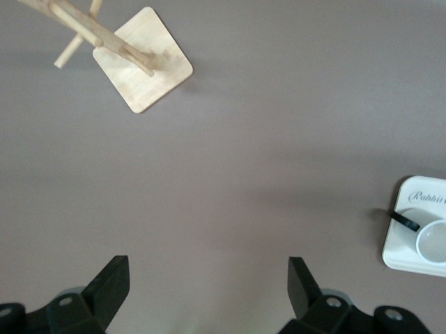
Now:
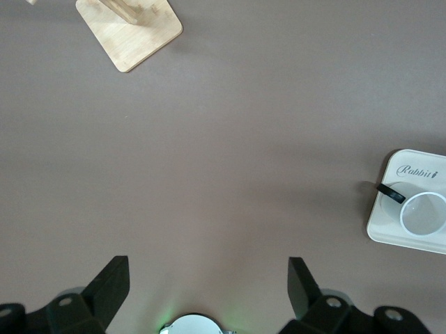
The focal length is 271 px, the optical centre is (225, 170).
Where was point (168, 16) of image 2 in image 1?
[179, 60]
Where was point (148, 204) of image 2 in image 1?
[163, 238]
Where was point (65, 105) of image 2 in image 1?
[82, 145]
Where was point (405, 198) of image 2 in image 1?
[419, 226]
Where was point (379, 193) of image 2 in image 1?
[392, 220]
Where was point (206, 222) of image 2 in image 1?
[221, 254]
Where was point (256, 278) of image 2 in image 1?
[272, 309]
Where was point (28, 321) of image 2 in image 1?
on the gripper
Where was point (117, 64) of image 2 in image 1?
[131, 105]
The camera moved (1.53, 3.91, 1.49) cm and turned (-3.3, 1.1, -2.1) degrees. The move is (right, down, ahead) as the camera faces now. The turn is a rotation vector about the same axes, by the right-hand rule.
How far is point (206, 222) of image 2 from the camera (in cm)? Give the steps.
Same point in image 1: (221, 254)
Lens distortion: small
Without the rotation = (221, 254) rotated by (3.3, -1.1, 2.1) degrees = (213, 237)
Disparity in y = 237 - 222 = 15 px
Pixels from centre = 237 - 170 = 67 px
Depth = (focal length · move down - pixels from centre · move ahead) / disparity = (271 · 3.91 - 67 · 1.49) / 15 = (1059.61 - 99.83) / 15 = 959.78 / 15 = 64.0 cm
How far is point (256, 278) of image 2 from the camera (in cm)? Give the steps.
Same point in image 1: (272, 309)
Lens distortion: small
Without the rotation = (272, 309) rotated by (3.3, -1.1, 2.1) degrees = (261, 291)
Disparity in y = 291 - 278 = 13 px
Pixels from centre = 291 - 170 = 121 px
Depth = (focal length · move down - pixels from centre · move ahead) / disparity = (271 · 3.91 - 121 · 1.49) / 13 = (1059.61 - 180.29) / 13 = 879.32 / 13 = 67.6 cm
